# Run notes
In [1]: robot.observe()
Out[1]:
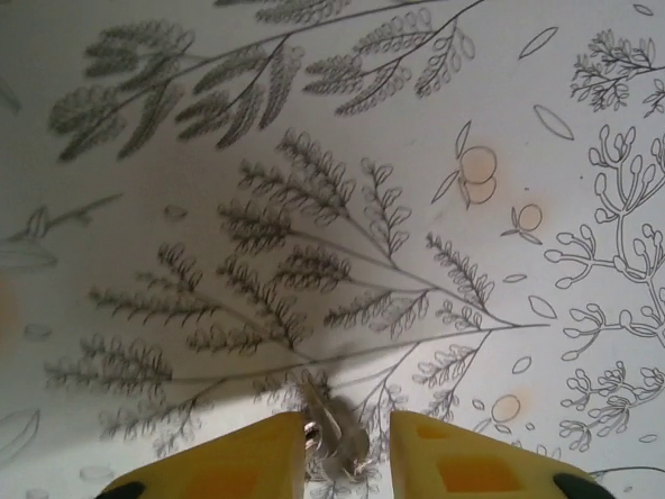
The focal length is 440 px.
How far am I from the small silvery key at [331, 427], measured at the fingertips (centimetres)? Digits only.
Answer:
2.0
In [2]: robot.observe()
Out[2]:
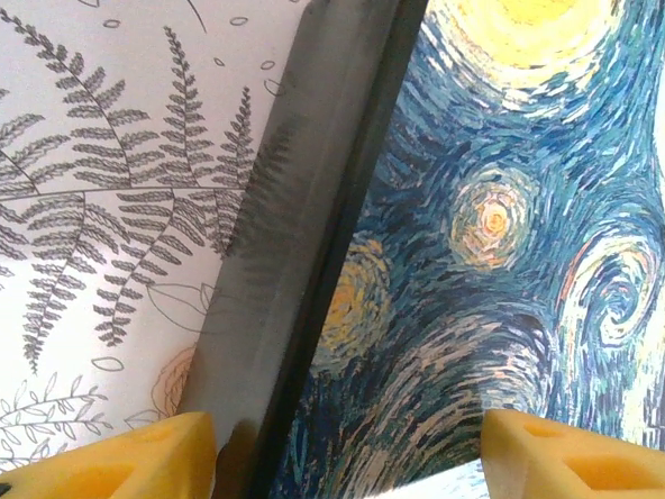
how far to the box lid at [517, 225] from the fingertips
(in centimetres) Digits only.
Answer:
5.5
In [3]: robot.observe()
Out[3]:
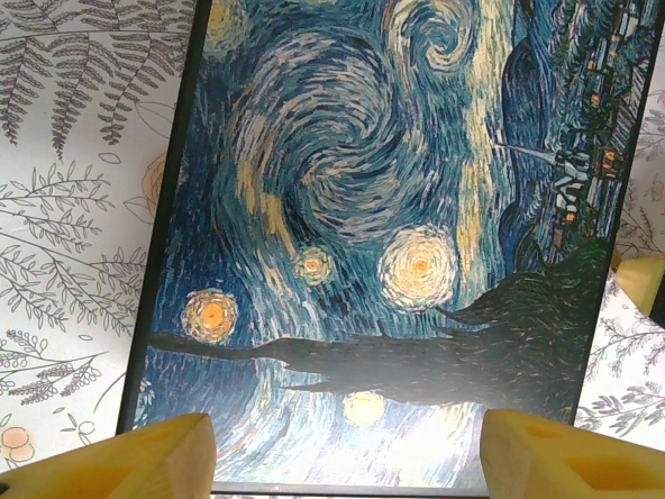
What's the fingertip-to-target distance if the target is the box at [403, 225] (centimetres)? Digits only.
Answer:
8.1
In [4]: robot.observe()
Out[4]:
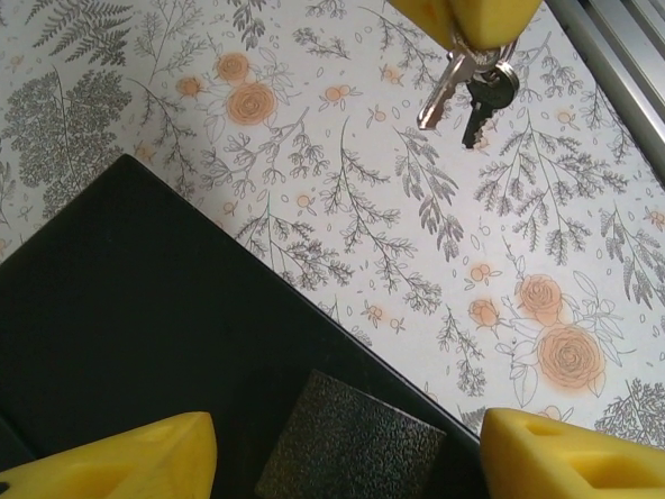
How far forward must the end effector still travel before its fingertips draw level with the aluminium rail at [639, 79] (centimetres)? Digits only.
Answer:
28.8
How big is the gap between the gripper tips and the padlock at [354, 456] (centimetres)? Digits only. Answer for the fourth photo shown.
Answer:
0.8
